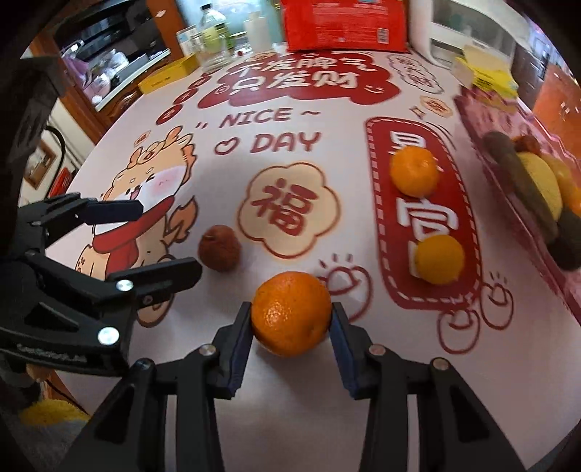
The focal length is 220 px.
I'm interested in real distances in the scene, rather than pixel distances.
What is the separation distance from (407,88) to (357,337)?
35.2 cm

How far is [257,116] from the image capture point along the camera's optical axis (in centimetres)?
23.6

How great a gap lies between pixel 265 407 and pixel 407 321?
10.6 cm

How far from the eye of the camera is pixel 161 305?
153mm

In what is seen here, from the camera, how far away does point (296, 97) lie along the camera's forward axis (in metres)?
0.245

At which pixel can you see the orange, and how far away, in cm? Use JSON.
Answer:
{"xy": [291, 314], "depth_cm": 9.9}

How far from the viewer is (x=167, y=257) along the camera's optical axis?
6.71 inches

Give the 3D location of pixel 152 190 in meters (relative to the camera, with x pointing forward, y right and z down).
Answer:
(0.213, -0.160, -0.068)

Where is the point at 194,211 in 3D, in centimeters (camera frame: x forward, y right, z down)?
(18.6, -8.8, -3.5)

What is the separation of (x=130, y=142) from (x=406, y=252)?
1.487 feet

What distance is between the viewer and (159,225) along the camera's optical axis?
0.187m

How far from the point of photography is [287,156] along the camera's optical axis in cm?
19.5

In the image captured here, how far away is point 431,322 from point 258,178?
0.588 feet

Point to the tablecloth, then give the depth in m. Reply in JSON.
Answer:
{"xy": [298, 418], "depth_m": 0.108}

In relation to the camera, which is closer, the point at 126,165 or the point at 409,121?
the point at 409,121

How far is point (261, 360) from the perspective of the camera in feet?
0.418

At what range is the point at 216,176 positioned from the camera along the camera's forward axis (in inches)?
7.87

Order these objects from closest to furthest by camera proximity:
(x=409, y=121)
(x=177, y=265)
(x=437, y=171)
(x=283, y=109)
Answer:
(x=177, y=265) → (x=437, y=171) → (x=409, y=121) → (x=283, y=109)

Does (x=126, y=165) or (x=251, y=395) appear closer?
(x=251, y=395)
